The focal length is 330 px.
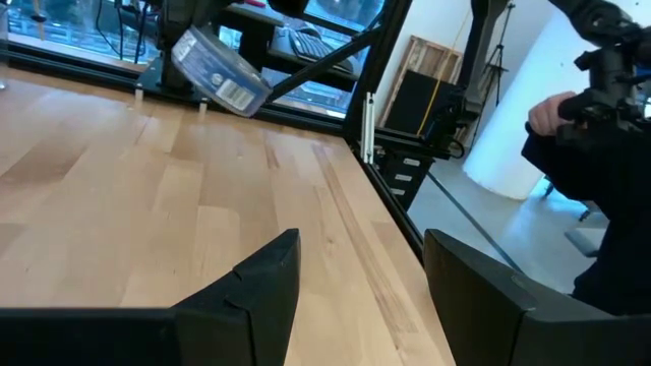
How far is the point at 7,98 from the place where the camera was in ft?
1.500

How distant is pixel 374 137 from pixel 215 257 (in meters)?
0.487

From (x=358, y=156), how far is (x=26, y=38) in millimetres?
670

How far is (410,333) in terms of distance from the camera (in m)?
0.372

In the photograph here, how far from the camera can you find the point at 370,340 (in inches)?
13.53

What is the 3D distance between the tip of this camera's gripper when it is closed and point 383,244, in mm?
402

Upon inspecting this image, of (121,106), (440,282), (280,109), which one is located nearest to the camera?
(440,282)

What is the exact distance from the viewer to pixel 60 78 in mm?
562

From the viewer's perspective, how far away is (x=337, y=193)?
0.575 metres

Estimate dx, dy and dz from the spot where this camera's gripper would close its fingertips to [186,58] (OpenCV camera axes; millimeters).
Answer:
(-137, -134, 184)

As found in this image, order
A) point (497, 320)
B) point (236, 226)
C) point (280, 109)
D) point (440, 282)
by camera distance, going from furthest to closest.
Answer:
point (280, 109) → point (236, 226) → point (440, 282) → point (497, 320)

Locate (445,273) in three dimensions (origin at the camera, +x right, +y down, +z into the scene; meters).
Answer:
(0.031, 0.023, 0.088)

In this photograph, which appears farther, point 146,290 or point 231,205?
point 231,205

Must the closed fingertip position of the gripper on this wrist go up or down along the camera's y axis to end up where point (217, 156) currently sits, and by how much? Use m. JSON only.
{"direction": "up", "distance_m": 0.069}

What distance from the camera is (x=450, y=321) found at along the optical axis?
86 mm

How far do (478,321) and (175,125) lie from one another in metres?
0.595

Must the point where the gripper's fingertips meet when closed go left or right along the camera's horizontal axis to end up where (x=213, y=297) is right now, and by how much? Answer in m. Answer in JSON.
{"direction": "left", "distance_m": 0.032}

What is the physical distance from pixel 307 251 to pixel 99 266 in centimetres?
21.9

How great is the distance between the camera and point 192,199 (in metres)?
0.421

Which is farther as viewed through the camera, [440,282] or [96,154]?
[96,154]

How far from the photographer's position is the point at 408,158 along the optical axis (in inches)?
31.16

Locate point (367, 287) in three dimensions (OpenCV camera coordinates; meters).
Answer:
(0.049, 0.126, 0.413)

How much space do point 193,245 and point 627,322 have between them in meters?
0.374

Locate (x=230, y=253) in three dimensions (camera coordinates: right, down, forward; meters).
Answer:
(-0.111, 0.076, 0.372)

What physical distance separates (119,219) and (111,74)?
39.1 cm

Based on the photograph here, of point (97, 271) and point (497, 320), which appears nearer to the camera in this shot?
point (497, 320)

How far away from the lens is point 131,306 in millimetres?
274
